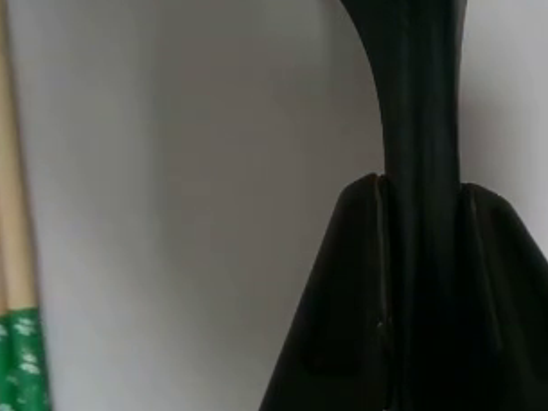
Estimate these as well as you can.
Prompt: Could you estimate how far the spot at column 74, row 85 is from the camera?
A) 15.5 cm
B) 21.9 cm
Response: A

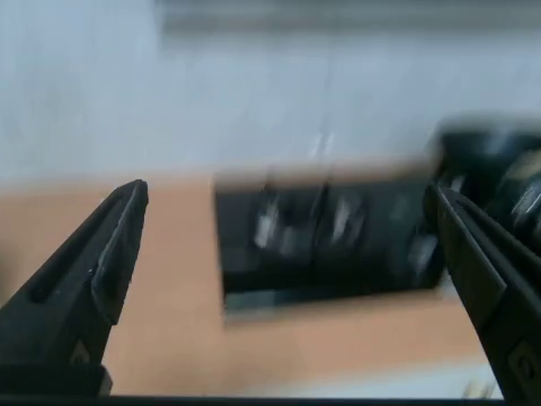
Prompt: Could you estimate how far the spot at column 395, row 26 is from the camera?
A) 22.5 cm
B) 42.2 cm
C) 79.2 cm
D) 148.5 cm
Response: C

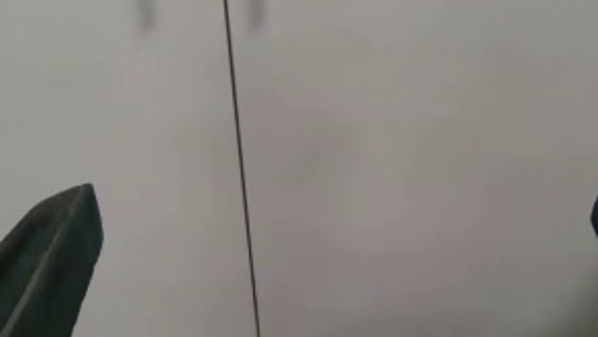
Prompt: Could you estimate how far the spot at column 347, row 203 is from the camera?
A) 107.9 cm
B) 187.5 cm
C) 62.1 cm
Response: C

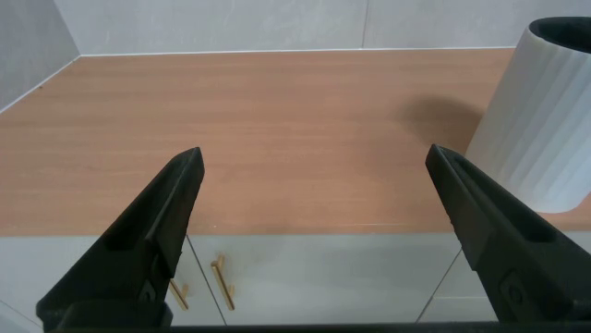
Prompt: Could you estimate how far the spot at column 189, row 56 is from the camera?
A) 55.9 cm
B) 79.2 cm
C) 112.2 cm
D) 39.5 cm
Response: B

